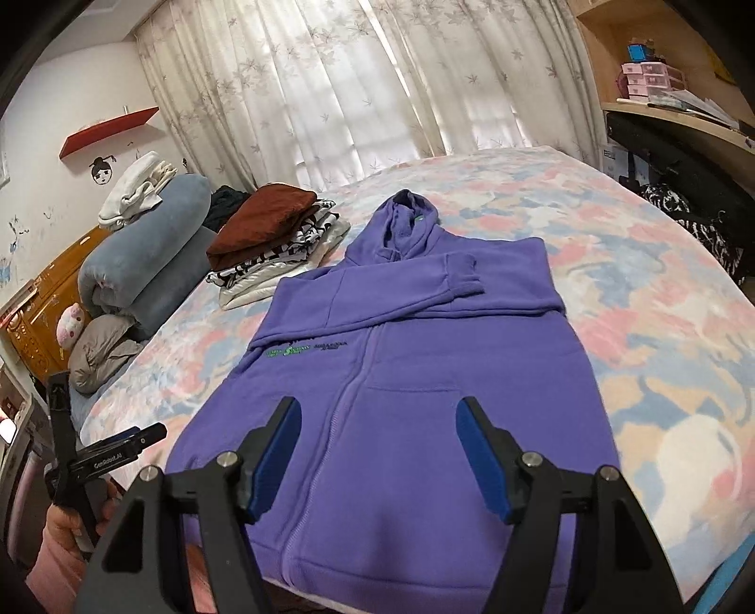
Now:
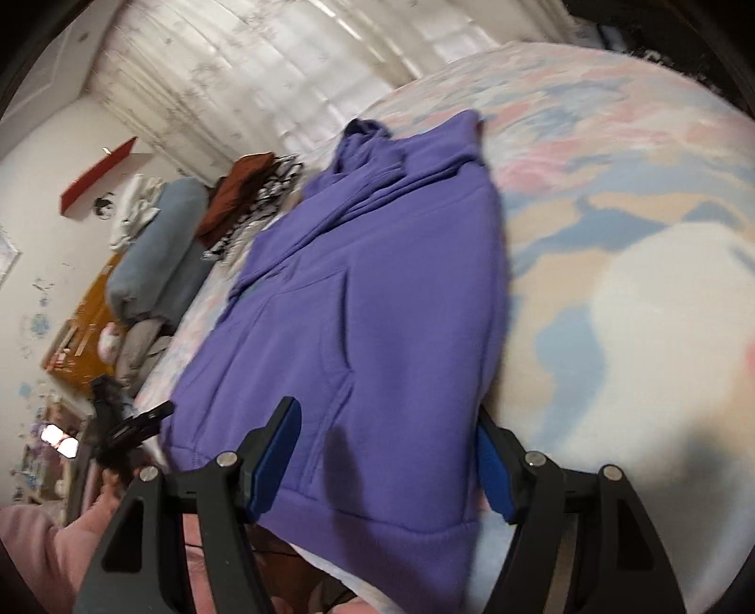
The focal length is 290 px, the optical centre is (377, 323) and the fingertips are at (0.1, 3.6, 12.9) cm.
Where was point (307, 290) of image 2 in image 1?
[413, 398]
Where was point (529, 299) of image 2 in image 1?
[624, 453]
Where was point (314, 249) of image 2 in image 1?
[392, 340]
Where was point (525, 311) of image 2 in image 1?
[624, 462]
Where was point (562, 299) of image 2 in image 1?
[638, 454]
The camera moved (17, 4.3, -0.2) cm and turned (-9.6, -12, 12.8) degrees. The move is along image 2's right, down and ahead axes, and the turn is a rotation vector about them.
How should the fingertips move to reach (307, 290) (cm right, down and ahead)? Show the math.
Same point in image 1: (413, 398)
Lens distortion: small
Corrected for the turn = (413, 398) rotated by (9.6, 12, -12.8) degrees = (486, 334)
Shift in x = 486 − 307 = 179 px
Pixels from centre = 486 − 377 = 109 px
Depth = (focal length × move right − pixels from centre × move ahead) ÷ shift = (290 × 17 − 109 × (-0.2)) ÷ 179 = (4930 − (-21.8)) ÷ 179 = 4951.8 ÷ 179 = 27.7 cm
Right of the camera ≈ -6.9 cm
Down from the camera ≈ -3.2 cm
From the fingertips = (right, down, depth) − fingertips = (-6.9, -3.2, 27.7) − (0.1, 3.6, 12.9) = (-7.0, -6.8, 14.8) cm
Between the fingers? no
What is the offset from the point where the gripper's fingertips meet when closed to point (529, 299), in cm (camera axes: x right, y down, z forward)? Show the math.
Same point in image 1: (624, 453)
Lens distortion: too large to triangulate
Estimated depth ≈ 12.5 cm
Right of the camera ≈ 7.3 cm
Down from the camera ≈ -1.2 cm
From the fingertips = (right, down, depth) − fingertips = (7.3, -1.2, 12.5) − (0.1, 3.6, 12.9) = (7.2, -4.8, -0.4) cm
Between the fingers? no
